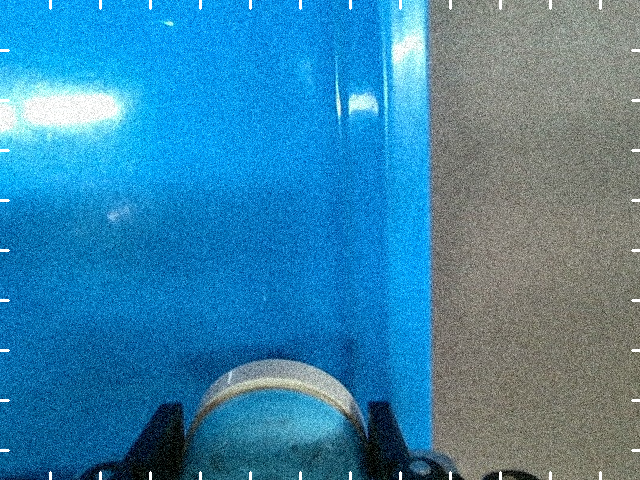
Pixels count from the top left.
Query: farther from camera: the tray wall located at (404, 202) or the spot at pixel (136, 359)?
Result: spot at pixel (136, 359)
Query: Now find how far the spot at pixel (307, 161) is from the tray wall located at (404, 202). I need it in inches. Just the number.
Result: 1.6
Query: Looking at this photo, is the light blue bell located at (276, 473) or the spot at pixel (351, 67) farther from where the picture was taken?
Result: spot at pixel (351, 67)
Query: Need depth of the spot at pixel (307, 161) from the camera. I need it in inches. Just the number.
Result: 6.6
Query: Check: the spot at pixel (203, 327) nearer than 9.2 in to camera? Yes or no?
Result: yes
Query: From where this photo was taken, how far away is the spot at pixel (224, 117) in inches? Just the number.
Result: 6.4
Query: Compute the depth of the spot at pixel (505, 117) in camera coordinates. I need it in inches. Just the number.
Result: 6.7
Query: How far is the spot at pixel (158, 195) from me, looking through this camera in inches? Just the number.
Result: 6.7
